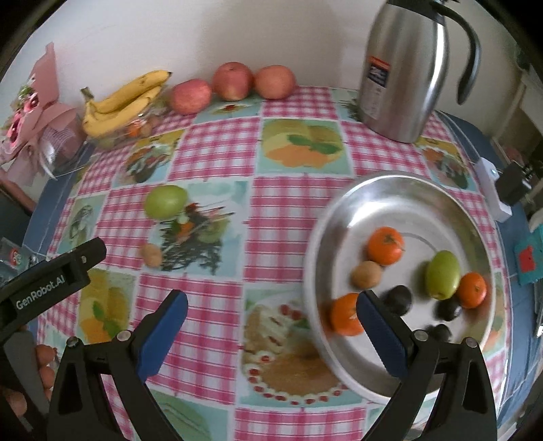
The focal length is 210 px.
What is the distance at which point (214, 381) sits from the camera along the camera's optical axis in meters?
0.151

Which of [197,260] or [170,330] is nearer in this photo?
[170,330]

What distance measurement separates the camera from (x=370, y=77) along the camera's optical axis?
20.6 centimetres

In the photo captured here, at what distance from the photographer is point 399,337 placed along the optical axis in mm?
64

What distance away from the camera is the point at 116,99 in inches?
10.15

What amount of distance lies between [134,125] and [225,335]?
1.234 ft

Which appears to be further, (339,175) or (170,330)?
(339,175)

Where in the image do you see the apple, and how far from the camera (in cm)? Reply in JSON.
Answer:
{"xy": [166, 201], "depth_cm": 20.5}

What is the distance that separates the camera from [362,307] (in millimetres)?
98

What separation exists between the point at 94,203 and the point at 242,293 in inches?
11.95

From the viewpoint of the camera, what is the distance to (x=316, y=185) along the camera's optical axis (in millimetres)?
229

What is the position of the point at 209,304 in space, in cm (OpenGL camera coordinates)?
(-5.8, -6.8, -18.5)

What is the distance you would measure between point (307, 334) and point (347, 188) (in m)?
0.139

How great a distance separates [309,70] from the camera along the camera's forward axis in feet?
1.014

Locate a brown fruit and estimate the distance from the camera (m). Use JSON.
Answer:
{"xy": [151, 255], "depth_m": 0.190}

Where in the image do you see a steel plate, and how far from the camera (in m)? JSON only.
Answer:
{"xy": [390, 189], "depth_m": 0.197}

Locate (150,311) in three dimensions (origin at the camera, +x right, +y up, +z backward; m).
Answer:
(-0.128, -0.084, -0.183)

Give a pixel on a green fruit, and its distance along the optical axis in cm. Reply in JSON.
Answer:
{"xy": [443, 273], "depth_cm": 14.2}

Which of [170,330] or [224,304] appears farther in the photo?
[224,304]

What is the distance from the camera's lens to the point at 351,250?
0.192m

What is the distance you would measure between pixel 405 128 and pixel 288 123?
0.180m

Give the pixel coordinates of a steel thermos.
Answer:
[403,71]
